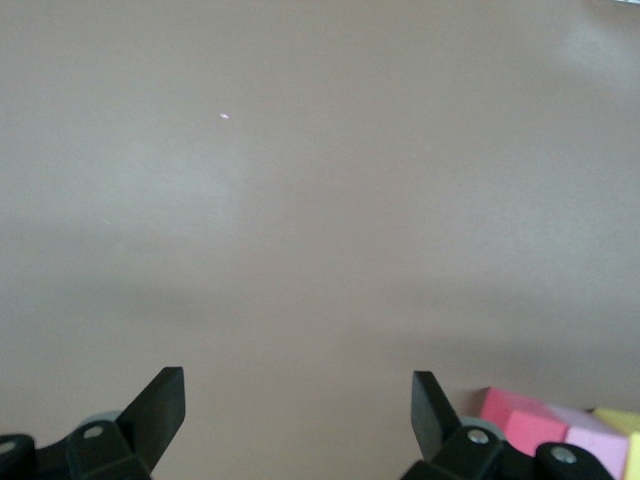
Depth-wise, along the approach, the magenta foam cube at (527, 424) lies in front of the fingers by 9 in.
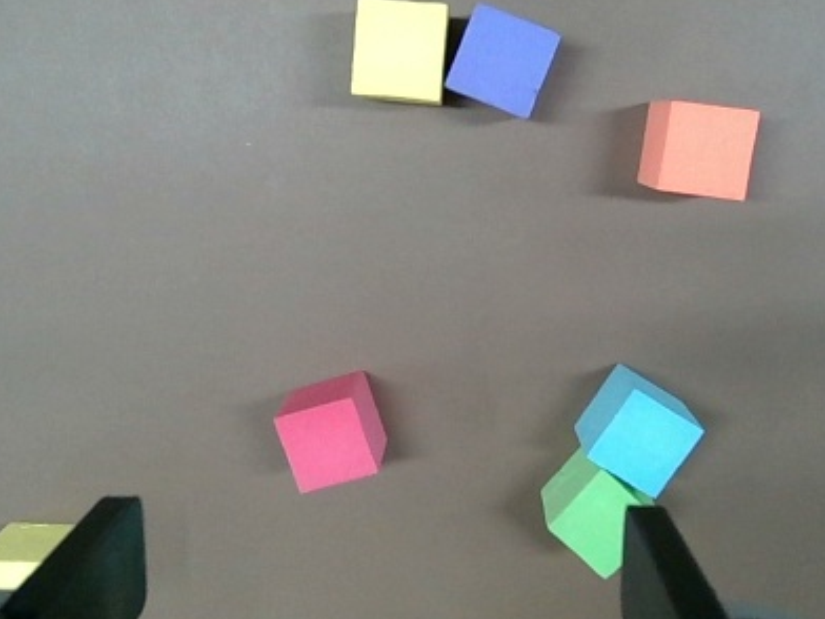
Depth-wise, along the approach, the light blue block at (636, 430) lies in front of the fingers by 16 in.
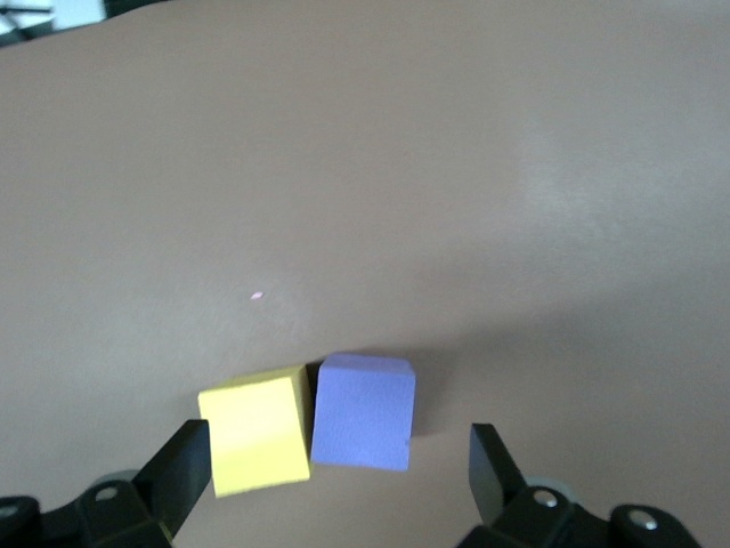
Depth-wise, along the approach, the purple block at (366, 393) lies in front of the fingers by 4 in.
